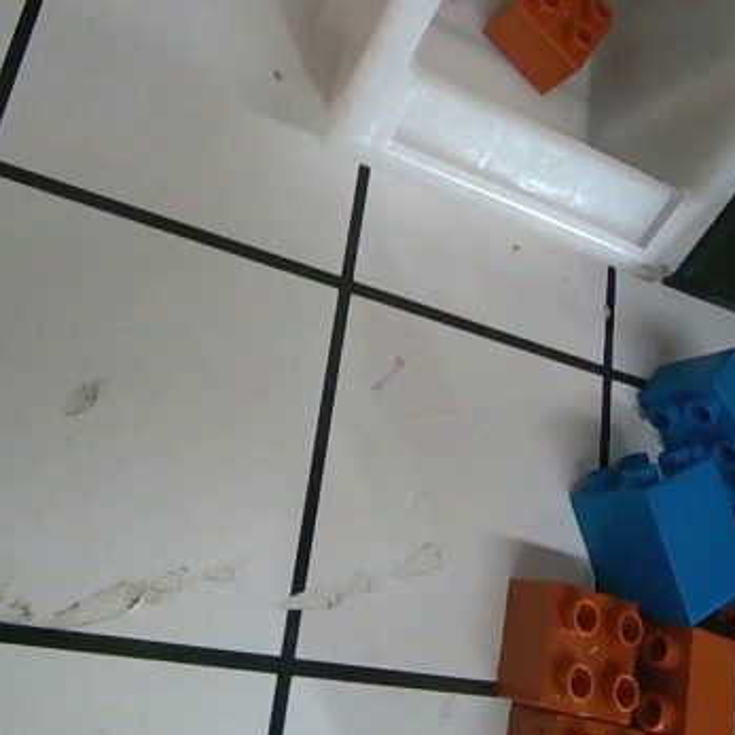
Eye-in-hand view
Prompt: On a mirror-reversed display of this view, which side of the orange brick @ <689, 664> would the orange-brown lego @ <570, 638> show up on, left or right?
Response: right

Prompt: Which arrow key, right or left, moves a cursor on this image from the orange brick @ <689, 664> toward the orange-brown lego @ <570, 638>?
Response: left

